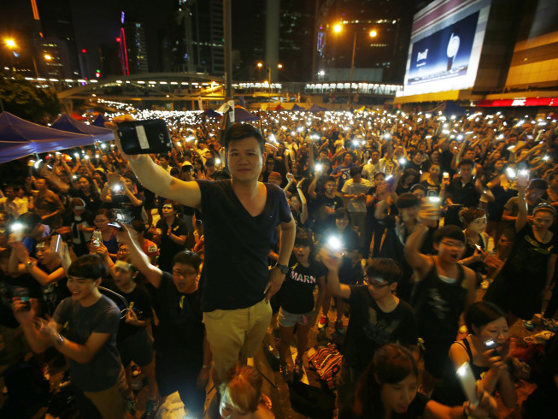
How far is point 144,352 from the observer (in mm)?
2974

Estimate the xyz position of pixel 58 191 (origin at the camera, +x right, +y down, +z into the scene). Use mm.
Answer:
(-5559, -466, 6747)

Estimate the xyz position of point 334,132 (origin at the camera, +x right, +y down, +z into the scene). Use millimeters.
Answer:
(3530, -4931, 18133)

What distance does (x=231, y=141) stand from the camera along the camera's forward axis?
71.0 inches

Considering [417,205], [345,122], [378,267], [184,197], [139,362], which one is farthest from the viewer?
[345,122]

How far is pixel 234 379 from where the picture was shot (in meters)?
1.78

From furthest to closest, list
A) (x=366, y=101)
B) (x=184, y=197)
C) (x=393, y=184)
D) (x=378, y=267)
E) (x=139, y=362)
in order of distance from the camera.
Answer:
(x=366, y=101), (x=393, y=184), (x=139, y=362), (x=378, y=267), (x=184, y=197)

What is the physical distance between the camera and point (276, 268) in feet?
6.98

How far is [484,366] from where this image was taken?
2.09 m

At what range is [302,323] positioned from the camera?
3484 millimetres

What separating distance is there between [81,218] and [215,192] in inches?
181

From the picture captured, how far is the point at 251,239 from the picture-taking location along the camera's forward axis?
183 centimetres

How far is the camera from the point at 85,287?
226 centimetres

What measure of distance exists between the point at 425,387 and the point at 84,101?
7510cm

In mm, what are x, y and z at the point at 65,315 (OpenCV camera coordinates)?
(-1846, 917, 2316)

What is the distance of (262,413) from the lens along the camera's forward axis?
1.78 metres

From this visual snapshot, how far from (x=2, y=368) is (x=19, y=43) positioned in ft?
266

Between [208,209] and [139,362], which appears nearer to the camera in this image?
[208,209]

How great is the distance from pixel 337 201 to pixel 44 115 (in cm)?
2629

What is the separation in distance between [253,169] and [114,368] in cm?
220

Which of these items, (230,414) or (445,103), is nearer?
(230,414)

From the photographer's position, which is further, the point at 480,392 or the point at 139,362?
the point at 139,362

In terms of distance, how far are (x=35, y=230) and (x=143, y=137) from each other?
13.8 ft
